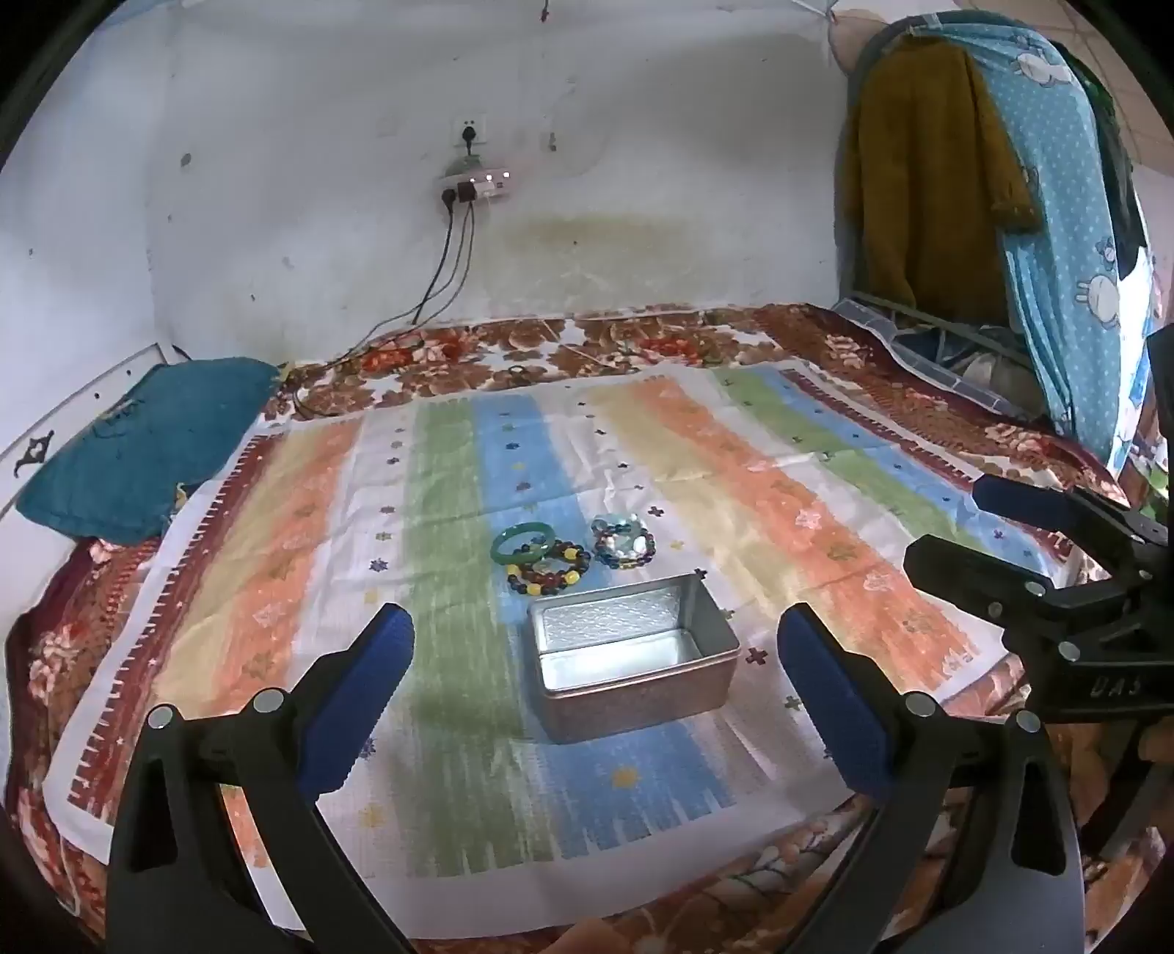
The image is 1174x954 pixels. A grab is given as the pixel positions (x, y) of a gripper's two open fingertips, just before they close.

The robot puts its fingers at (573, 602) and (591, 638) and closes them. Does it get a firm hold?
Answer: Yes

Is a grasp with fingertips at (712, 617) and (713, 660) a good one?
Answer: No

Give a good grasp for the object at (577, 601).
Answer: [[687, 645], [737, 630]]

